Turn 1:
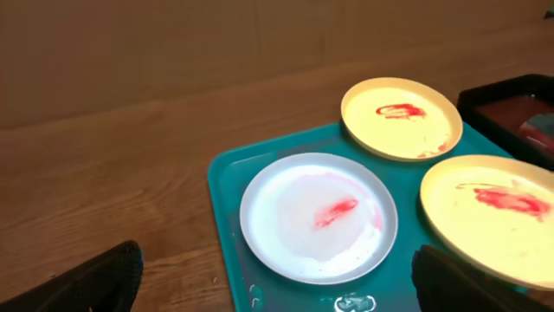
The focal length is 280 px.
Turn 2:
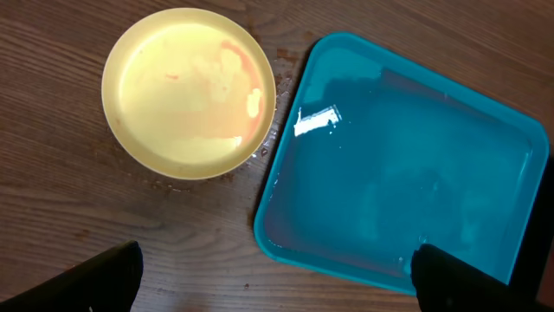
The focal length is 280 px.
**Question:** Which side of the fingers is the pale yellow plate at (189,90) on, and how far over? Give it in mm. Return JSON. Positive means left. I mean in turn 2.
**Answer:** {"left_mm": 102}

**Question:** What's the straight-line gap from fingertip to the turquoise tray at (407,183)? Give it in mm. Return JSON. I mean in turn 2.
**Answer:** {"estimate_mm": 357}

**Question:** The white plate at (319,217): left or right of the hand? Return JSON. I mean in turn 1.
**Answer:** {"estimate": "right"}

